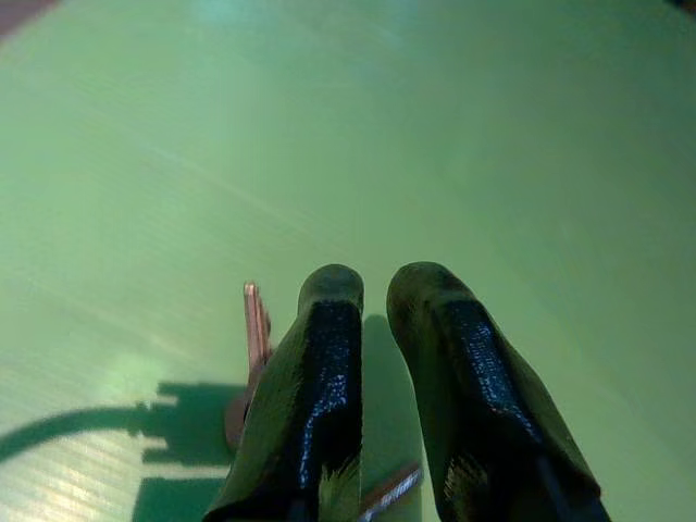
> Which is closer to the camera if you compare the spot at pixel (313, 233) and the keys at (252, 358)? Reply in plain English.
The keys at (252, 358) sits closer.
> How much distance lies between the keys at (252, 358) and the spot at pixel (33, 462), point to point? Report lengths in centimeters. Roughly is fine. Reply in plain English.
5 cm
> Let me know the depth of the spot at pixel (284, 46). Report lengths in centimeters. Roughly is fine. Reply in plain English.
It's about 20 cm away.
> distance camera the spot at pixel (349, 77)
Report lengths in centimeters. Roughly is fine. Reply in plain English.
The spot at pixel (349, 77) sits about 20 cm away.
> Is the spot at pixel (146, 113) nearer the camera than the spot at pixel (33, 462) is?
no
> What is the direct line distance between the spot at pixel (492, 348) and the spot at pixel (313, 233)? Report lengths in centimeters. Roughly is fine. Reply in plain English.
Roughly 10 cm.
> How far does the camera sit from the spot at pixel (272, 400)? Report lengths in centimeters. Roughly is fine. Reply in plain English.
Looks like 6 cm.
